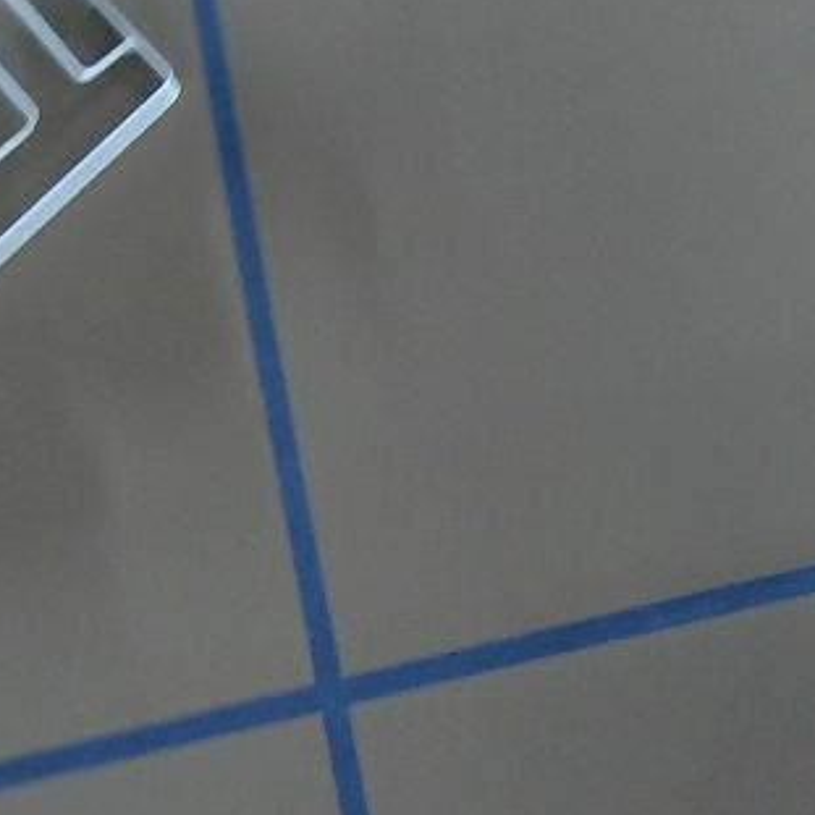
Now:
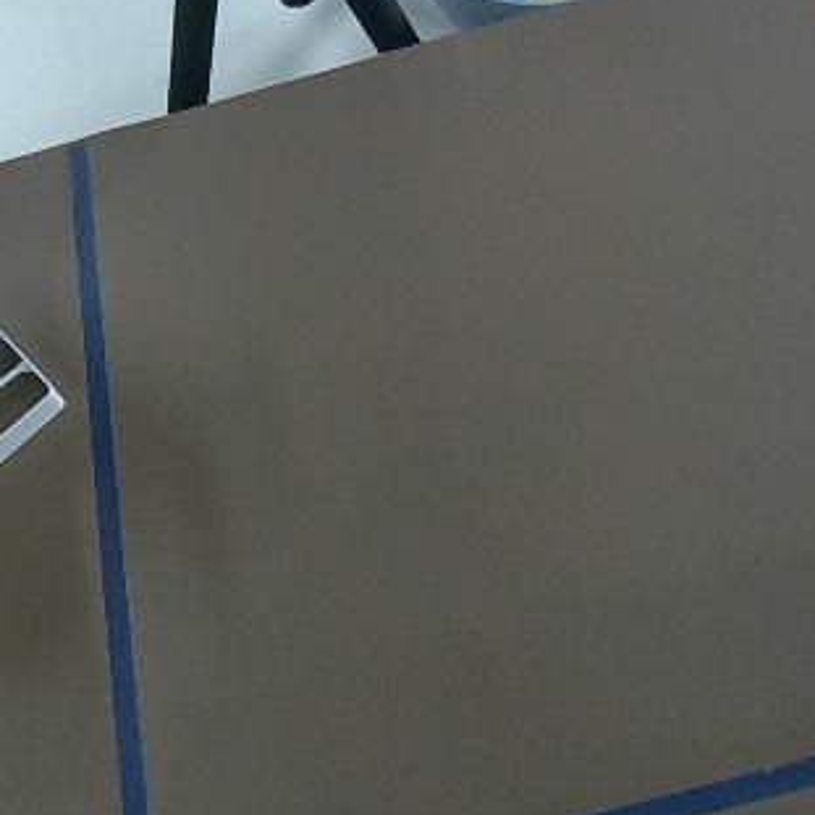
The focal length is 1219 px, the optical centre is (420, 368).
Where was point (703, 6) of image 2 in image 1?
out of view
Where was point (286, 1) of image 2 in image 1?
out of view
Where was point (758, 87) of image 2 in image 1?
out of view
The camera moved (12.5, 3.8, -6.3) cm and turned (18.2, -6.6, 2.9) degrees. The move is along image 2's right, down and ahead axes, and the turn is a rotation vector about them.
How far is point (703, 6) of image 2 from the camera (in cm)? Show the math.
Same point in image 1: out of view, so can't triangulate
Depth ≈ 62.3 cm
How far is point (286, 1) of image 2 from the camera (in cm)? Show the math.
Same point in image 1: out of view, so can't triangulate
Depth ≈ 68.8 cm
